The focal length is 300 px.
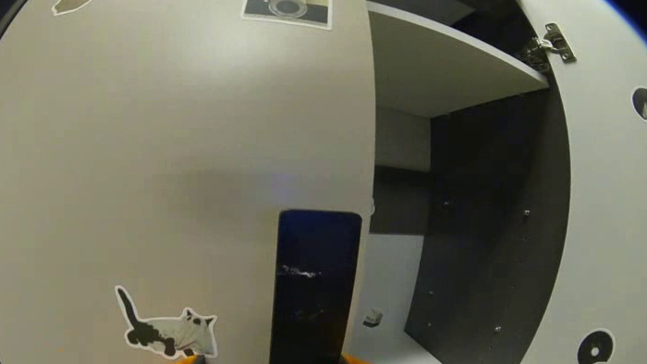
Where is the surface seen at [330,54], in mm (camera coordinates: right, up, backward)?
(6, 74, -139)

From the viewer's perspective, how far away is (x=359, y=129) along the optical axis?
13.9cm

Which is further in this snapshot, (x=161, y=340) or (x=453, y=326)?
(x=453, y=326)

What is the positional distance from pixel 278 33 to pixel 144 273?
14.9 centimetres

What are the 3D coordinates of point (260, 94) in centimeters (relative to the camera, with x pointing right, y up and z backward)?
(-2.7, 4.6, -12.9)

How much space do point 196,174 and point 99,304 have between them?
0.300 feet

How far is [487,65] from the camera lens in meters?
0.243

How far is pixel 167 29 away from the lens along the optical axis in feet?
0.393

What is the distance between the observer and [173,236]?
116 mm

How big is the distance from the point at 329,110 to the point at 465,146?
1.070 ft

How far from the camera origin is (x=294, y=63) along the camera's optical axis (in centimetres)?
13.4

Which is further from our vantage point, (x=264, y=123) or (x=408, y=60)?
(x=408, y=60)

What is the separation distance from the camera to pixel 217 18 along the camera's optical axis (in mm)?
127

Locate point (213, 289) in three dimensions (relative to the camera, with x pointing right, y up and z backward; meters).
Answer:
(-0.050, -0.055, -0.120)

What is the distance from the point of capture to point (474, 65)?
0.250 m

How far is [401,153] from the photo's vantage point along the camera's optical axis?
1.528 ft

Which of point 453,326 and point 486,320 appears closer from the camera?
point 486,320

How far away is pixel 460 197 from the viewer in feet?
1.303

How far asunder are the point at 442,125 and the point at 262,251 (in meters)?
0.410

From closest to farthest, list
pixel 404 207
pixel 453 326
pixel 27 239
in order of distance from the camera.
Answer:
1. pixel 27 239
2. pixel 453 326
3. pixel 404 207

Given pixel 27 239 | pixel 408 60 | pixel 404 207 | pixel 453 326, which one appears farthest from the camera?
pixel 404 207

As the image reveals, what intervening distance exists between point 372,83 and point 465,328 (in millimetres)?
383

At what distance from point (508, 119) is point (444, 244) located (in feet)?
0.769
